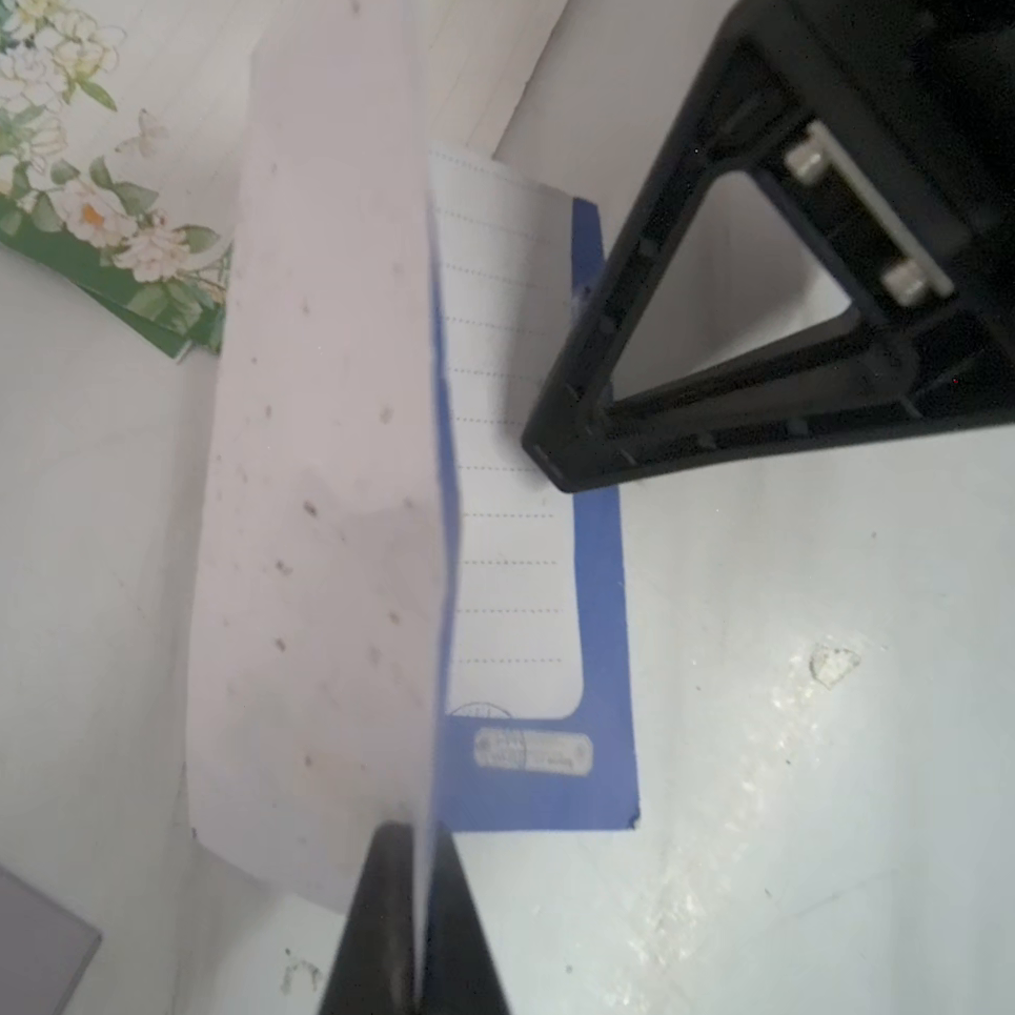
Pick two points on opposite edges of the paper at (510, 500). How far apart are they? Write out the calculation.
True span ≈ 11.5 cm
Edges: (500, 166), (517, 717)
Span in the image = √((517 − 500)² + (717 − 166)²) = 551 px
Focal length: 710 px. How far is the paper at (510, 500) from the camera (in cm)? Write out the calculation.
Distance = focal length × true span ÷ span in the image = 710 × 11.5 ÷ 551 = 14.8 cm
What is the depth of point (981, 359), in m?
0.088
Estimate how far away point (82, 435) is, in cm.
14.9
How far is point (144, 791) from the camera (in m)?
0.136
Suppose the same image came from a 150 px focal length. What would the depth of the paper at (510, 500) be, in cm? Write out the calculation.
Distance = focal length × true span ÷ span in the image = 150 × 11.5 ÷ 551 = 3.1 cm
